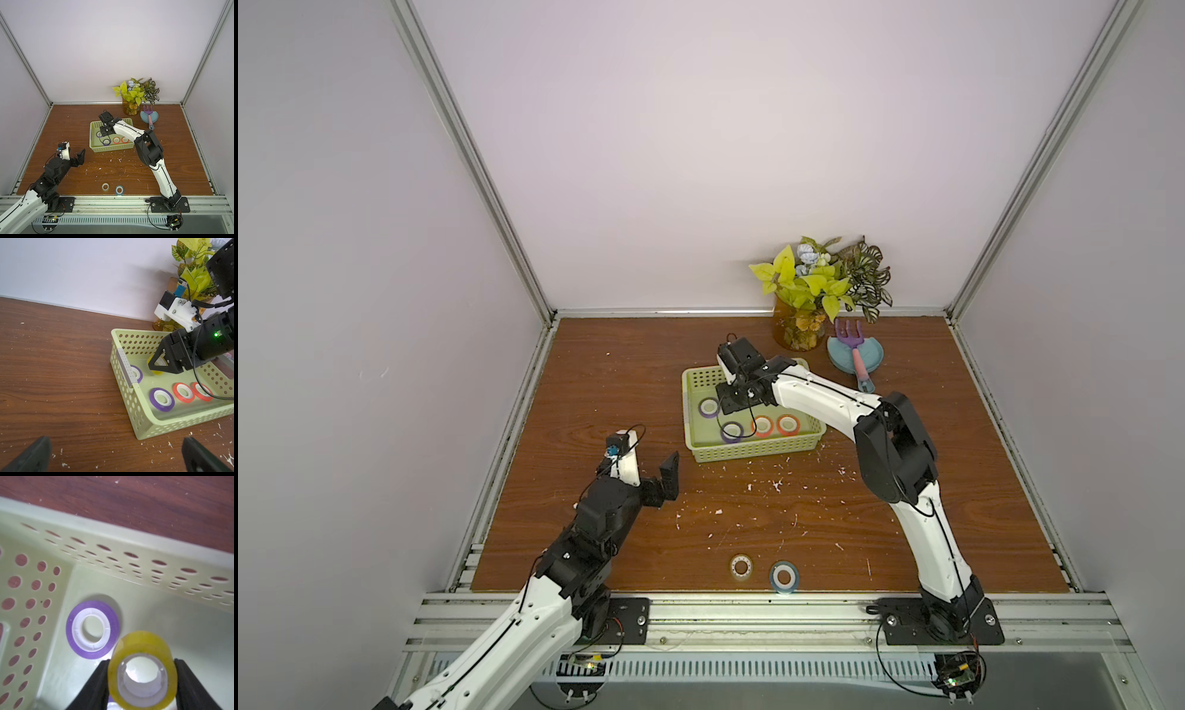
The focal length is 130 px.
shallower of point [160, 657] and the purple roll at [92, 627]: point [160, 657]
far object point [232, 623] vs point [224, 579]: point [232, 623]
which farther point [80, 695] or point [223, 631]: point [223, 631]
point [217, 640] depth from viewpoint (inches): 5
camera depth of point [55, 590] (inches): 6
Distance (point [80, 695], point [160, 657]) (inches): 2
